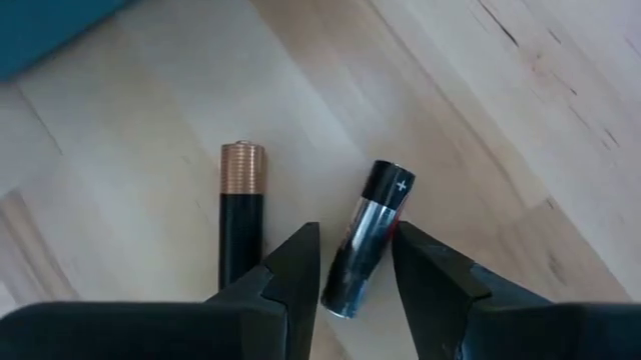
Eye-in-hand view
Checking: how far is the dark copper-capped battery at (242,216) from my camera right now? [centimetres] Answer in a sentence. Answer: The image puts the dark copper-capped battery at (242,216) at a depth of 10.1 centimetres.
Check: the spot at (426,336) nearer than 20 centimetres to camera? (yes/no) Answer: yes
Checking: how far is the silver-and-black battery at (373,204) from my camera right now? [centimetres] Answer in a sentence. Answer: In this image, the depth of the silver-and-black battery at (373,204) is roughly 10.2 centimetres.
